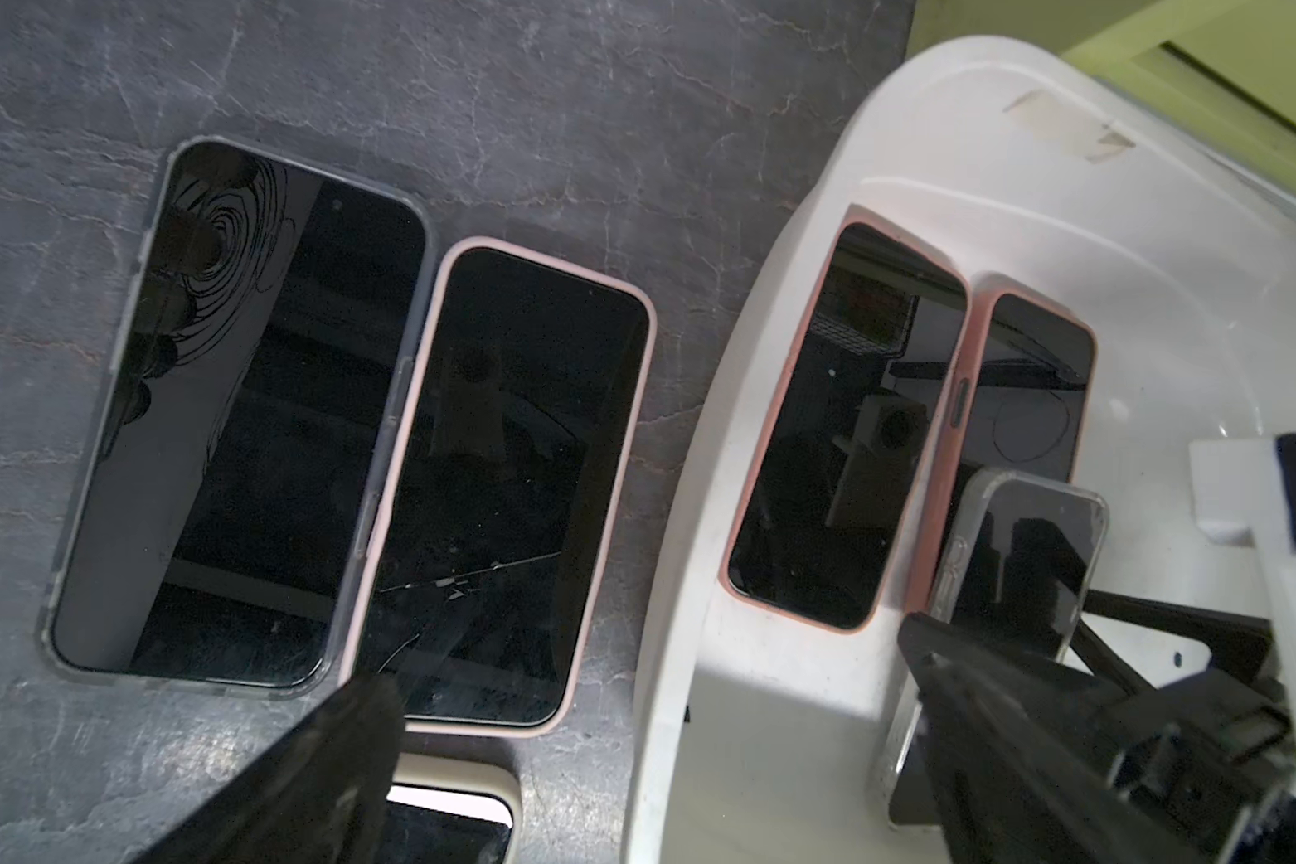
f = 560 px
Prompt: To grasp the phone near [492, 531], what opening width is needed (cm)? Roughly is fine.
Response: Maybe 7cm.

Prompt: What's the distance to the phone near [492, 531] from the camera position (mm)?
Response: It's roughly 187mm from the lens.

